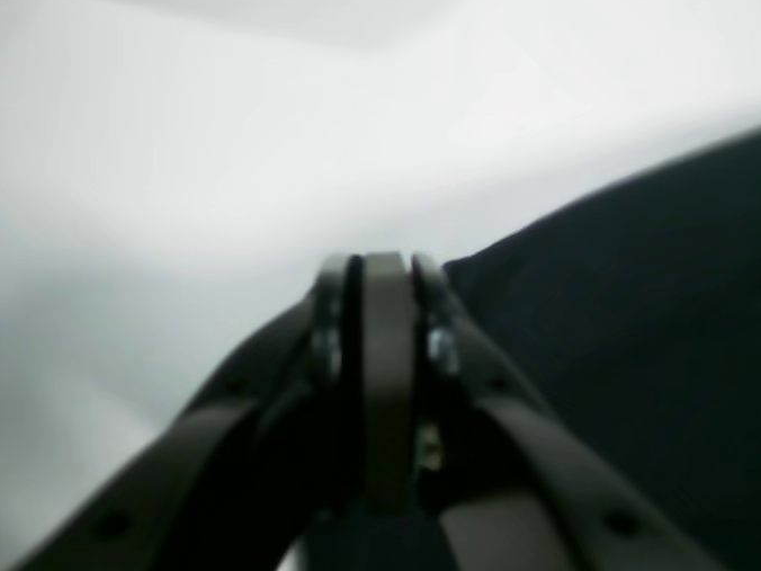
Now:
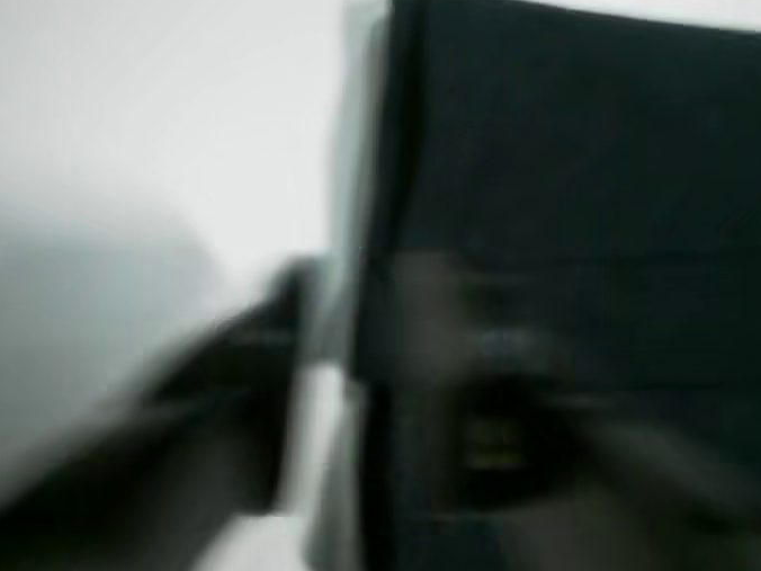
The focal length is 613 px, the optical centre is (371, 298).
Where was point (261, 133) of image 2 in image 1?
hidden
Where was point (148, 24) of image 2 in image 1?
[154, 300]
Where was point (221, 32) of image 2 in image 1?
[210, 296]
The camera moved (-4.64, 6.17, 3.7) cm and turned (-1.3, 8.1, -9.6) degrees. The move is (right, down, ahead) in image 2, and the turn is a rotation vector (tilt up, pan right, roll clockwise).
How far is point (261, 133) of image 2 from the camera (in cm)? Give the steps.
Match in image 1: hidden, so can't triangulate
Depth ≈ 18.2 cm
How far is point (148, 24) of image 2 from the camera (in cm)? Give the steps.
Match in image 1: (154, 300)
Lens distortion: small
Without the rotation = (154, 300) rotated by (1.3, -8.1, 9.6) degrees = (55, 240)
Disparity in y = 240 - 24 = 216 px
Pixels from centre = 240 - 298 = -58 px
Depth = (focal length * move down - pixels from centre * move ahead) / disparity = (613 * 6.17 - (-58) * 3.7) / 216 = (3782.21 - (-214.6)) / 216 = 3996.81 / 216 = 18.5 cm
